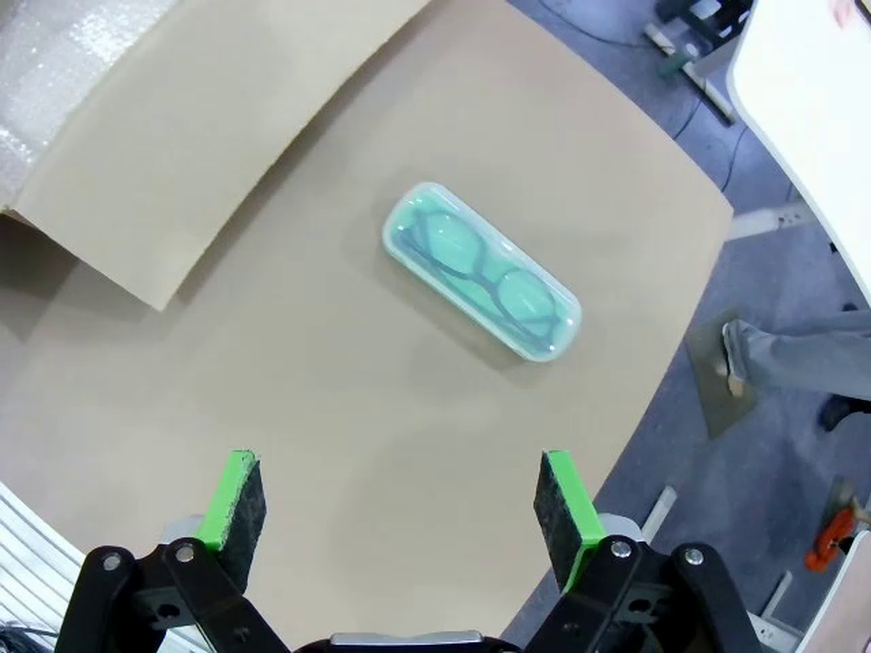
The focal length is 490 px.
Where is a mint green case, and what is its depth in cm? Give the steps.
Location: (433, 234)
Edges: (398, 205), (571, 341)
Apparent size = sqrt((571 - 398)^2 + (341 - 205)^2) = 220 px
Physical size: about 15.8 cm
Depth = focal length * physical size / apparent size = 490 * 15.8 / 220 = 35.2 cm
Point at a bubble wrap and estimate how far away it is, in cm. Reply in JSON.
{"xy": [59, 44], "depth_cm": 27.5}
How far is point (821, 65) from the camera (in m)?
0.529
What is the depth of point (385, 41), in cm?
35.3
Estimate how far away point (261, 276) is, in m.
0.329
